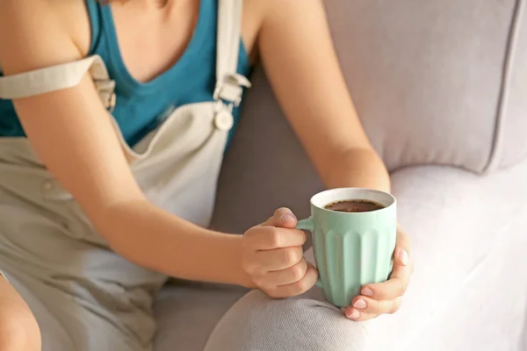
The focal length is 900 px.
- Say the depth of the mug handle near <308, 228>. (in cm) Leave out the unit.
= 89
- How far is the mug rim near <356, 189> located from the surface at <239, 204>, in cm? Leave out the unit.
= 40
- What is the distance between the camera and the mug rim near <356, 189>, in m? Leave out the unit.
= 0.90
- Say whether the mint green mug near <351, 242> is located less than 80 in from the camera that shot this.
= Yep
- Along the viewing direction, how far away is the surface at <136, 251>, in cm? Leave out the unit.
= 104
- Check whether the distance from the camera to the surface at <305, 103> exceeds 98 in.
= Nope
